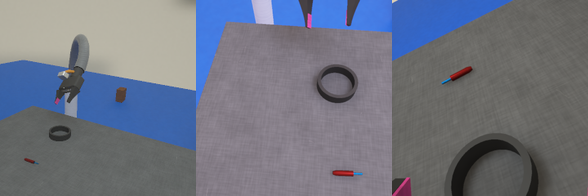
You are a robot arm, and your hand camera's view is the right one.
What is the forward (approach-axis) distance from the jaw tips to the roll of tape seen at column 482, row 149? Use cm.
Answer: Close to 14.8 cm.
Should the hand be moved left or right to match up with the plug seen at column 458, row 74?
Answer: From what I can see, left.
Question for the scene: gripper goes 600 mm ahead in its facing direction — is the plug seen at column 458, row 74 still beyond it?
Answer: no
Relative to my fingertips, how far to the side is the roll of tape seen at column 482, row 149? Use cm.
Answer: It's 2.0 cm to the left.
